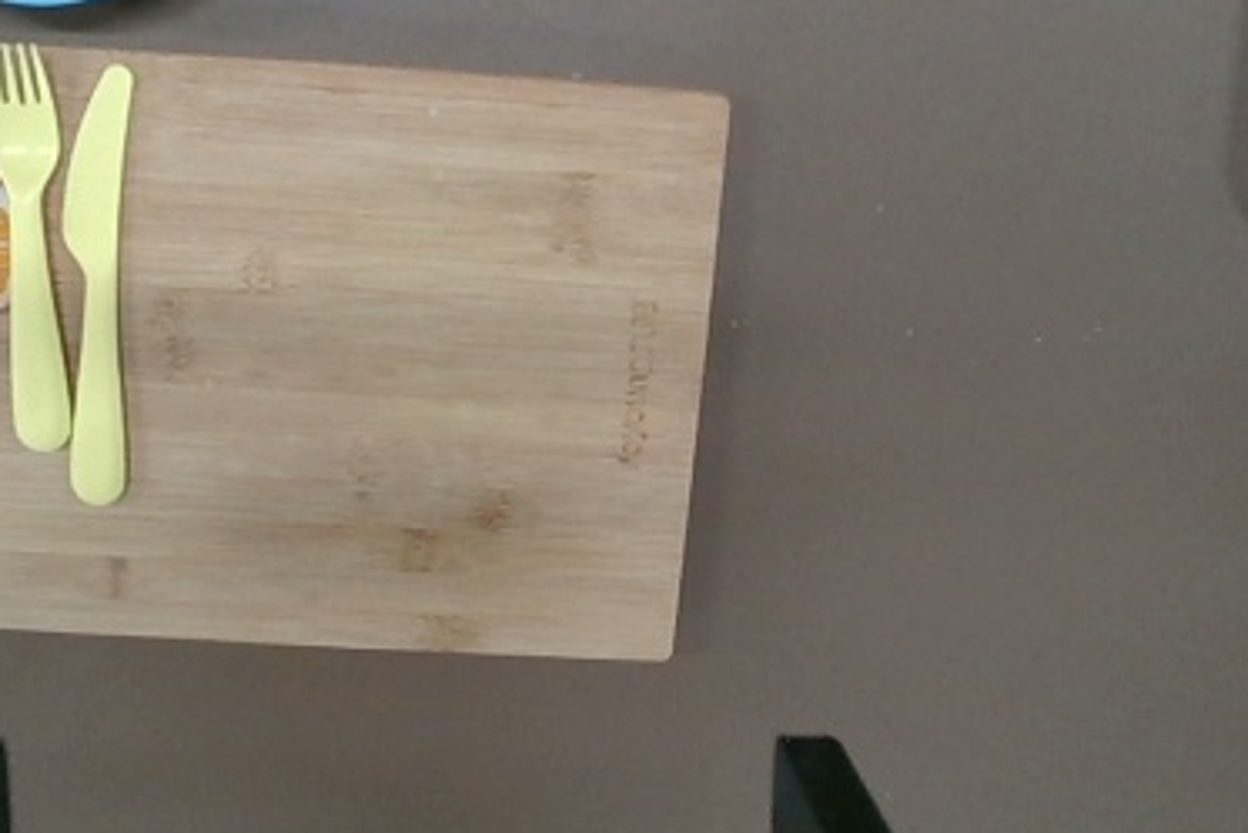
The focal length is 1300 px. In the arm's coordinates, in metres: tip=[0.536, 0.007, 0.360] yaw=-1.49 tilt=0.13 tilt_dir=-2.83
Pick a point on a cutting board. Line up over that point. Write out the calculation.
Cutting board: at (416, 292)
Where the gripper would land: (422, 245)
Error right in the picture ≈ -0.003 m
Error up in the picture ≈ -0.018 m
Picture right, in the arm's axes = (cos(yaw), sin(yaw)) = (cos(-1.49), sin(-1.49)) = (0.081, -0.997)
Picture up, in the arm's axes = (-sin(yaw), cos(yaw)) = (0.997, 0.081)
Move = error right × picture right + error up × picture up = -0.003 × (0.081, -0.997) + (-0.018) × (0.997, 0.081) = (-0.018, 0.002) m
Target = tip + move = (0.536, 0.007) + (-0.018, 0.002) = (0.518, 0.009) m
Length of the move = √((-0.018)² + 0.002²) = 0.018 m
Lined up before moving (within 0.02 m)? 0.018 < 0.02, so yes
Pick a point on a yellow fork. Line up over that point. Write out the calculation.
Yellow fork: at (21, 102)
Where the gripper would land: (422, 245)
Error right in the picture ≈ -0.150 m
Error up in the picture ≈ 0.059 m
Picture right, in the arm's axes = (cos(yaw), sin(yaw)) = (cos(-1.49), sin(-1.49)) = (0.081, -0.997)
Picture up, in the arm's axes = (-sin(yaw), cos(yaw)) = (0.997, 0.081)
Move = error right × picture right + error up × picture up = -0.150 × (0.081, -0.997) + 0.059 × (0.997, 0.081) = (0.047, 0.154) m
Target = tip + move = (0.536, 0.007) + (0.047, 0.154) = (0.583, 0.161) m
Length of the move = √(0.047² + 0.154²) = 0.161 m
Lined up before moving (within 0.02 m)? 0.161 ≥ 0.02, so no
